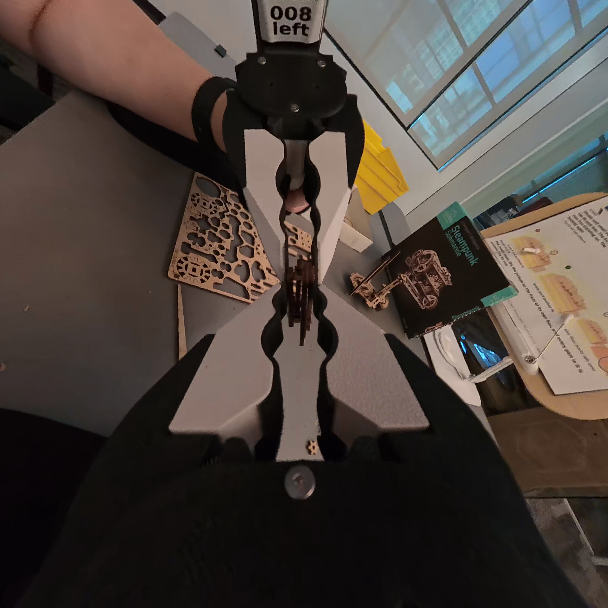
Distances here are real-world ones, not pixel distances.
The distance from pixel x=365, y=397 to pixel x=217, y=96 is 30 cm.
The Euclidean distance from pixel x=191, y=370 to pixel x=320, y=135 measures 16 cm.
The scene depth at pixel x=217, y=96 is 24 cm.
